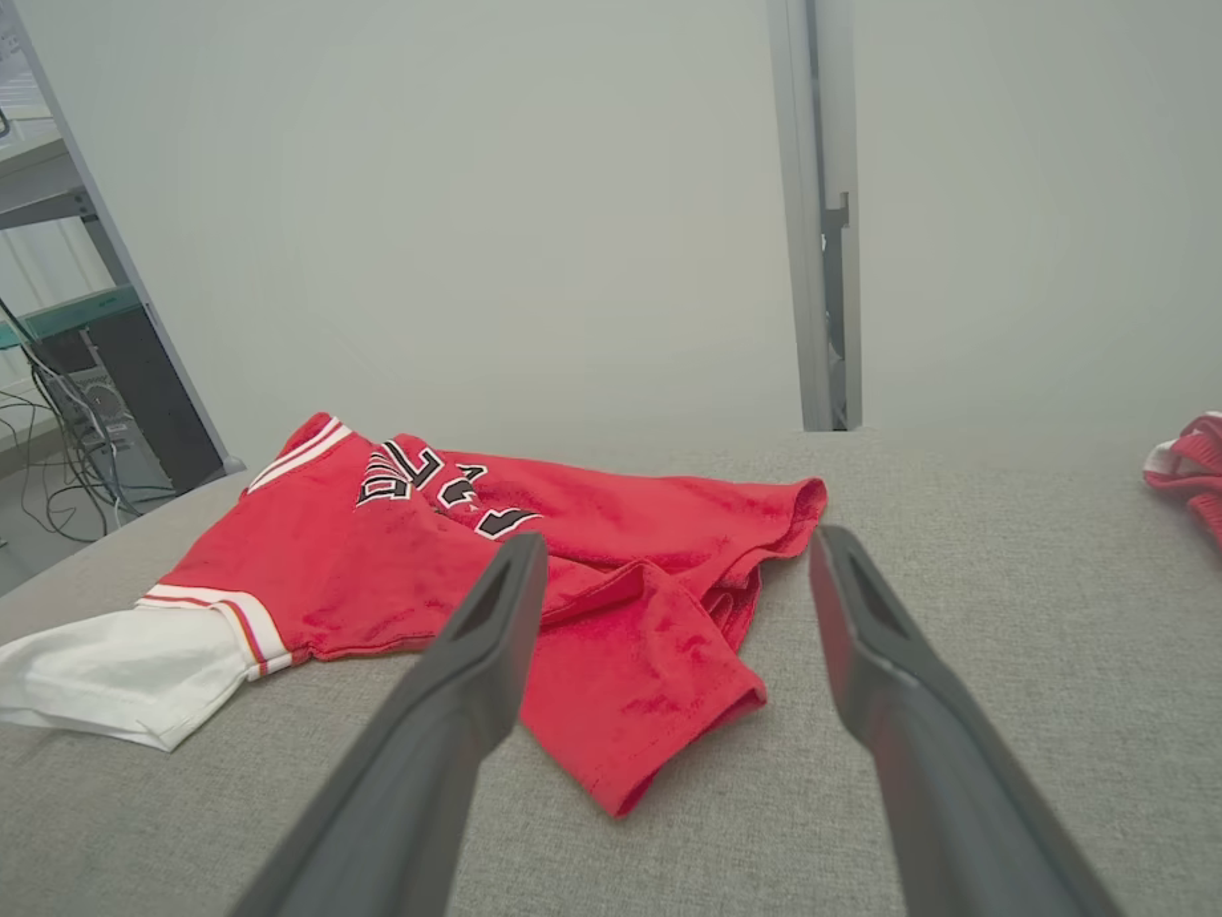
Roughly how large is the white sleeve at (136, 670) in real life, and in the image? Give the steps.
True size ≈ 11.2 cm
Endpoints: (3, 647), (236, 688)
Apparent size = √((236 − 3)² + (688 − 647)²) = 237 px
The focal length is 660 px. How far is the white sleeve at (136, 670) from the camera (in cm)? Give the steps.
Depth = focal length × true size / apparent size = 660 × 11.2 / 237 = 31.2 cm
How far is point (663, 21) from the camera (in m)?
0.622
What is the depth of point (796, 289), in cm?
71.4
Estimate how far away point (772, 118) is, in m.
0.640
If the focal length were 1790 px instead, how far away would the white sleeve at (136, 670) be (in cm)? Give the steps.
Depth = focal length × true size / apparent size = 1790 × 11.2 / 237 = 84.6 cm
